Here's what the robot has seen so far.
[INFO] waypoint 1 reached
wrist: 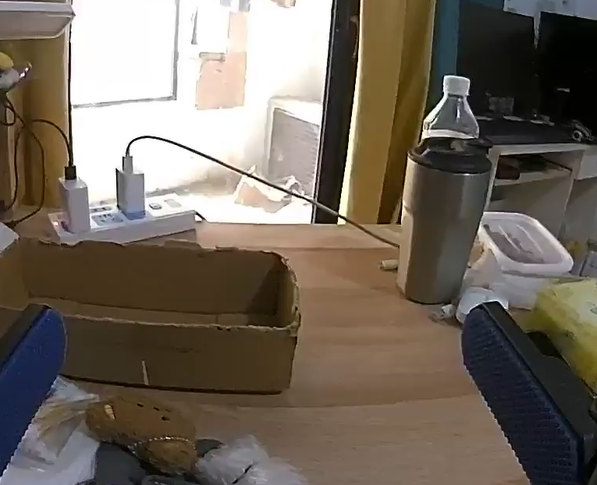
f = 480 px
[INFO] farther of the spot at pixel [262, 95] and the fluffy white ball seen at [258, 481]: the spot at pixel [262, 95]
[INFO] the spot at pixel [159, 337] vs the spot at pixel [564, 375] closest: the spot at pixel [564, 375]
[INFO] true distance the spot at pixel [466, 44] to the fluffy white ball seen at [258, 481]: 158.0 cm
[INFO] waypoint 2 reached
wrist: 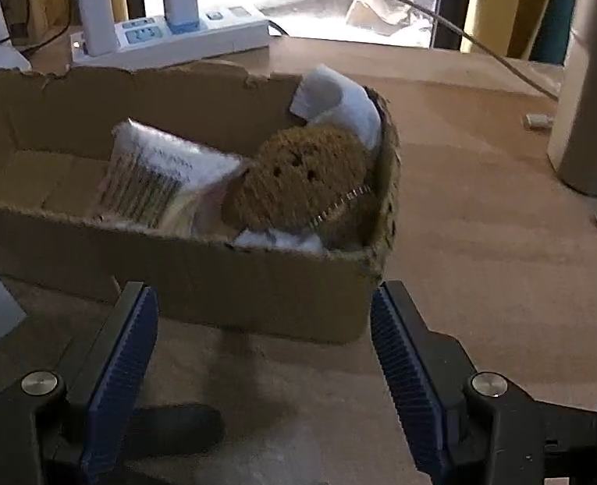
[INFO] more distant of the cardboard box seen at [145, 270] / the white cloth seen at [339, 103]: the white cloth
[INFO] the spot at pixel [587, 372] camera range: 20.6 cm
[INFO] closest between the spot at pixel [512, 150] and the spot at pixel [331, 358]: the spot at pixel [331, 358]
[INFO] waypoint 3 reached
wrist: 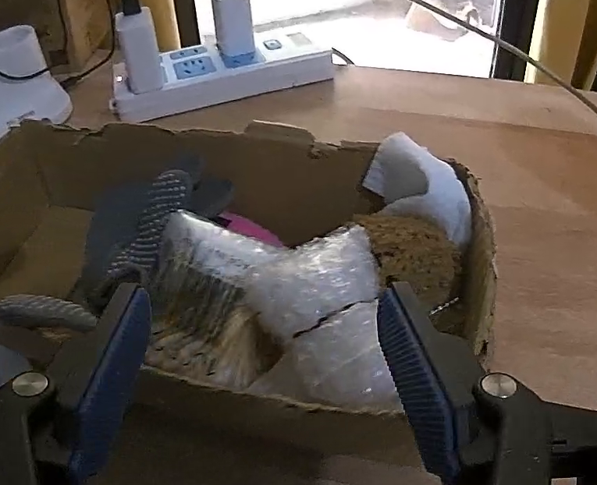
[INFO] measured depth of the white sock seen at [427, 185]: 19.3 cm
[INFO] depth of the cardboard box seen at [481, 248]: 18.2 cm
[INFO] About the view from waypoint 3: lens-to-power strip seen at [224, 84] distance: 37.1 cm
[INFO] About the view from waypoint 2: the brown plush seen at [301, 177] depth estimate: 22.7 cm
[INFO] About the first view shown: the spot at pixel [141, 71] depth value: 216.3 cm
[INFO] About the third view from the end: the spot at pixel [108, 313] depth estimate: 43.6 cm
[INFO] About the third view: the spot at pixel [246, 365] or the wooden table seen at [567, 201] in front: the spot at pixel [246, 365]
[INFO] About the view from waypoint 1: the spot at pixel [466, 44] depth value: 147.8 cm
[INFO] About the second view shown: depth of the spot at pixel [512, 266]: 25.5 cm
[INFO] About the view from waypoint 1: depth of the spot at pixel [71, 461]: 25.3 cm
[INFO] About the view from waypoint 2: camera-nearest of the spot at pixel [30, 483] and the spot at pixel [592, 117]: the spot at pixel [30, 483]
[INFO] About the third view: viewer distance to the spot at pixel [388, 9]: 205.1 cm
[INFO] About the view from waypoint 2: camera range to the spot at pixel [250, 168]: 24.1 cm
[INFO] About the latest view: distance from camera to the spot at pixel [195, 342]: 18.7 cm
